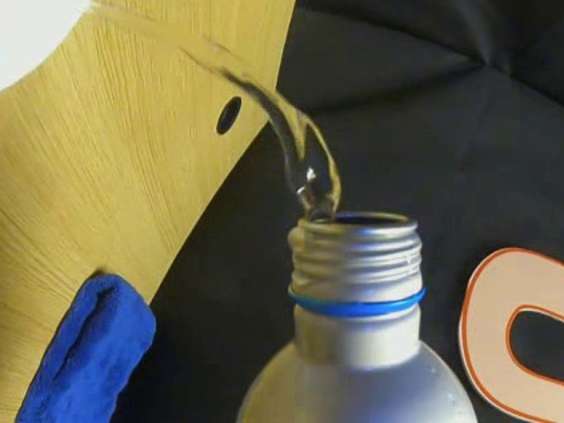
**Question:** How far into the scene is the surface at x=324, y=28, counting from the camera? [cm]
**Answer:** about 73.2 cm

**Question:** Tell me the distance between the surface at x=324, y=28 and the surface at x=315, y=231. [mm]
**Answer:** about 761 mm

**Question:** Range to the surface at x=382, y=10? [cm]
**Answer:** about 68.4 cm

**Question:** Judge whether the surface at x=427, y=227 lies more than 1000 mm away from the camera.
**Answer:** no

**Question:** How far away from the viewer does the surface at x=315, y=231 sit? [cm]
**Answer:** about 8.6 cm

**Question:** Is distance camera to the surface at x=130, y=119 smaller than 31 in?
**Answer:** yes

